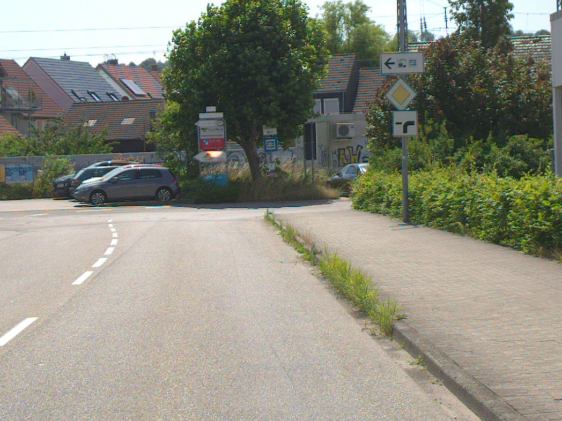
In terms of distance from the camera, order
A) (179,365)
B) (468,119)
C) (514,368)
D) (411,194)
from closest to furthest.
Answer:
(514,368) < (179,365) < (411,194) < (468,119)

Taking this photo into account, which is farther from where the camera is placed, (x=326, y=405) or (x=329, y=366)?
(x=329, y=366)

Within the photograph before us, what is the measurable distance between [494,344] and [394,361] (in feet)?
2.65

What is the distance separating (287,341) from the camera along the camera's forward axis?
54.6ft

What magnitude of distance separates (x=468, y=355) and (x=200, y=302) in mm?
7633

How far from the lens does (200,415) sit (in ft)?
37.6

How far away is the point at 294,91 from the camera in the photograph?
7391 cm

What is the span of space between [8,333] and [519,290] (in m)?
5.73

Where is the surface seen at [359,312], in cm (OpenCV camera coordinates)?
(85, 110, 1991)

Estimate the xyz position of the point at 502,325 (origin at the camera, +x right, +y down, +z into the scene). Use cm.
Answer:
(194, 100, 1612)

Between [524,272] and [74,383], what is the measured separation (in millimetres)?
10508

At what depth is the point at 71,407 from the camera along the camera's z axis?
466 inches

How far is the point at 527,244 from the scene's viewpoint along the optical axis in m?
28.0

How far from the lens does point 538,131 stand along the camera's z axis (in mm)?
55975

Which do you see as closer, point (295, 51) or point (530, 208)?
point (530, 208)

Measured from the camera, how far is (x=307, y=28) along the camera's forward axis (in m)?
74.6

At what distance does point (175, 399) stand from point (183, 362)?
241 cm

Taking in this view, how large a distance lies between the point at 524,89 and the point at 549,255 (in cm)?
3002

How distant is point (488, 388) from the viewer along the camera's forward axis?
12.0 m

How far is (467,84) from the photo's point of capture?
55595 millimetres

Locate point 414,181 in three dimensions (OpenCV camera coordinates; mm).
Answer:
(3350, -718, 46068)

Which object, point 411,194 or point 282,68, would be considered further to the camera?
point 282,68

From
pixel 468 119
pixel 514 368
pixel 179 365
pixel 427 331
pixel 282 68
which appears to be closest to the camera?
pixel 514 368
